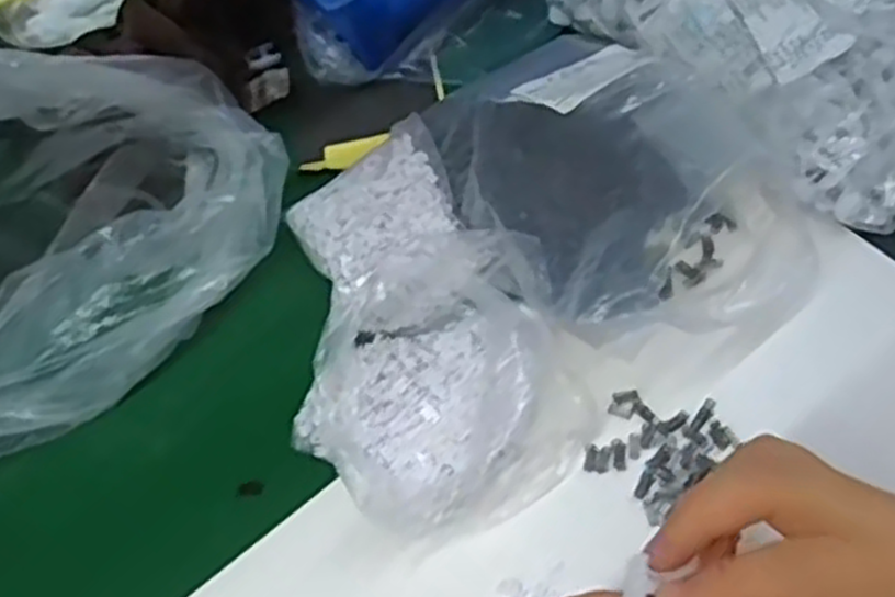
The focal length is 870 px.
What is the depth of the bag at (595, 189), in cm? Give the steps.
Opposite edges: (572, 35), (756, 343)
Actual span ~ 17.7 cm
Span in pixels = sqrt((756 - 572)**2 + (343 - 35)**2) = 359 px
Distance from the camera = focal length * actual span / span in pixels = 870 * 17.7 / 359 = 42.9 cm
